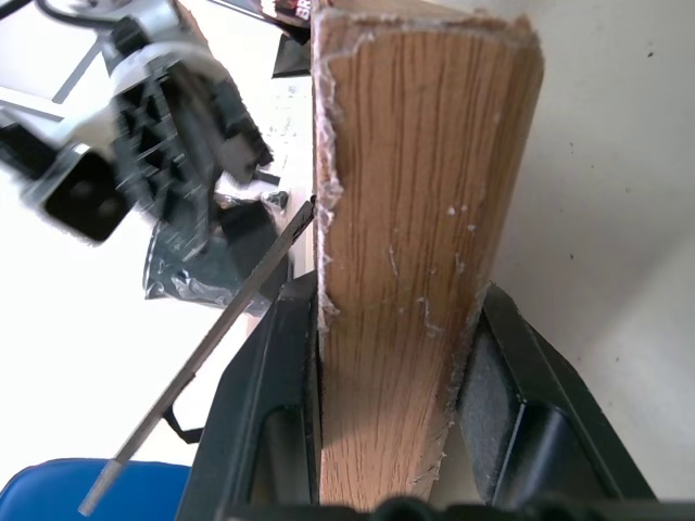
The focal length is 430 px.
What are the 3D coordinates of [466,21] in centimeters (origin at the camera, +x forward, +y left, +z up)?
(5.4, -1.5, 3.1)

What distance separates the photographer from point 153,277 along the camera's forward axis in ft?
1.24

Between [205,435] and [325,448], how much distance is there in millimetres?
34

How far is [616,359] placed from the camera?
0.265 ft

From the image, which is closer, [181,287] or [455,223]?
[455,223]

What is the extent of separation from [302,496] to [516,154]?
0.06 meters

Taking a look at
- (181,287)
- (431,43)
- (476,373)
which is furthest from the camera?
(181,287)

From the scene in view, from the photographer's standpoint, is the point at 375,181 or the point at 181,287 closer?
the point at 375,181

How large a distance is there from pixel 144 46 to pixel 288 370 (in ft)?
0.61

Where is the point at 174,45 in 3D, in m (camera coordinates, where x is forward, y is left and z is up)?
(0.201, 0.082, 0.103)

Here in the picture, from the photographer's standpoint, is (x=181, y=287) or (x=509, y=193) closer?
(x=509, y=193)

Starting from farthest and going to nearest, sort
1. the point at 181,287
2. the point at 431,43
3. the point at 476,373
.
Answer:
the point at 181,287 → the point at 476,373 → the point at 431,43

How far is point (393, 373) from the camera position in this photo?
0.07 meters

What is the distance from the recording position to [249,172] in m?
0.18

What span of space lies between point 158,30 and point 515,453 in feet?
0.77

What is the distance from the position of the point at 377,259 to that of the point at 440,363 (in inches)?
0.93

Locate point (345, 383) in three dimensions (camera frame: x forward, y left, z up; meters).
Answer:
(0.075, 0.000, -0.021)

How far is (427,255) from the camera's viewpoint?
0.06 m

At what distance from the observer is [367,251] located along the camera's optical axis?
62mm

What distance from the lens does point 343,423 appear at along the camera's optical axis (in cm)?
8.2

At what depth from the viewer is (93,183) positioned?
0.19 meters

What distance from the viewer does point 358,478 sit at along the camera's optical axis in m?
0.10

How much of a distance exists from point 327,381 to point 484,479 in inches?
1.24
